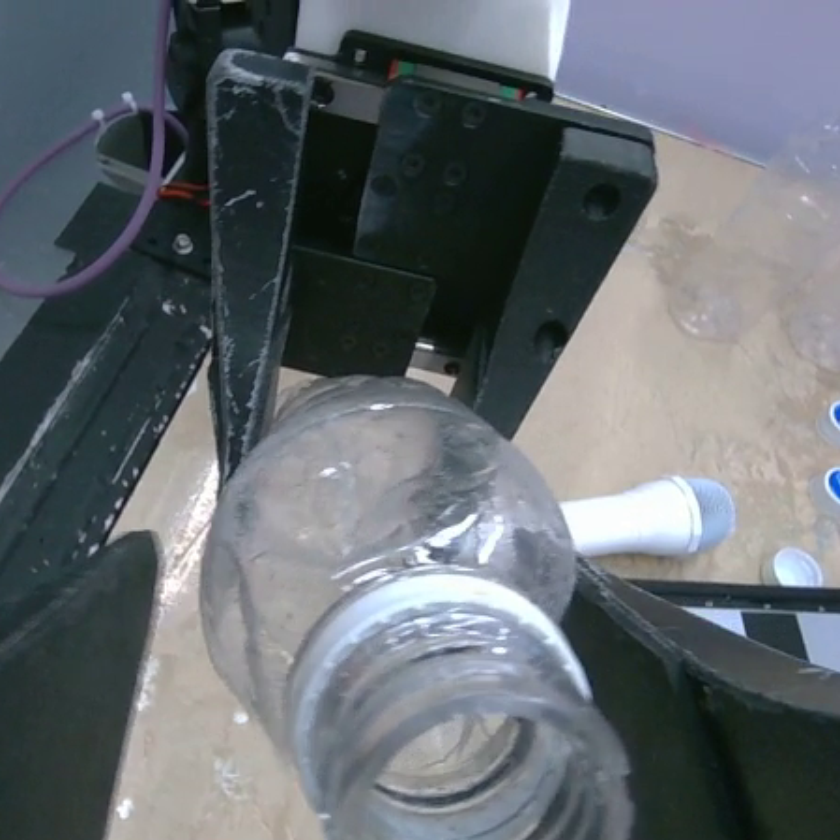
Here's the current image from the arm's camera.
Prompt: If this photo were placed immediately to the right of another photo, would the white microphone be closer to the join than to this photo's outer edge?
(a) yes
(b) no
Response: (b) no

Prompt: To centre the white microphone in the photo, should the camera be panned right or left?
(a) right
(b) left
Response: (a) right

